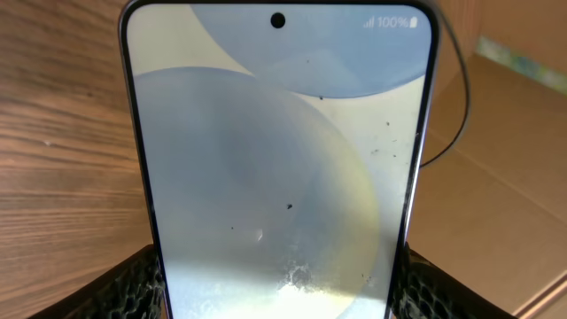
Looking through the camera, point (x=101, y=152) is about 191 millimeters away.
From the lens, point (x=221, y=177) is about 77 millimeters away.
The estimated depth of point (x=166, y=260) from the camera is 86 millimeters.
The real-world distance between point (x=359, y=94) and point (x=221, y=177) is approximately 41 millimeters.
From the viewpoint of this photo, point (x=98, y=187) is 207 millimeters away.
